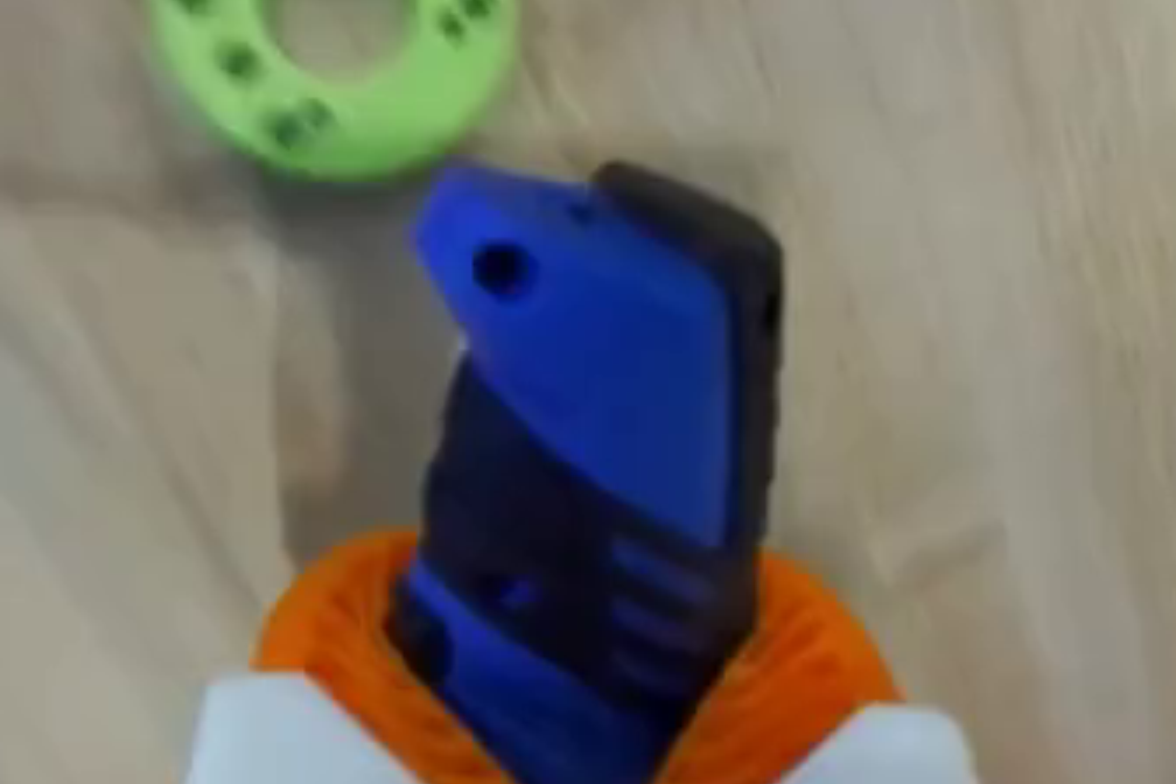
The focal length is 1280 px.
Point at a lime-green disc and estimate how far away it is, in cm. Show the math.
Location: (365, 127)
Endpoints: (155, 42), (516, 42)
Span in the image = 516 − 155 = 361 px
Physical span ≈ 8.7 cm
Depth = focal length × physical span ÷ span in the image = 1280 × 8.7 ÷ 361 = 30.8 cm
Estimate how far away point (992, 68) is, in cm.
37.5
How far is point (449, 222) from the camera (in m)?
0.155
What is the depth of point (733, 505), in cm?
16.2
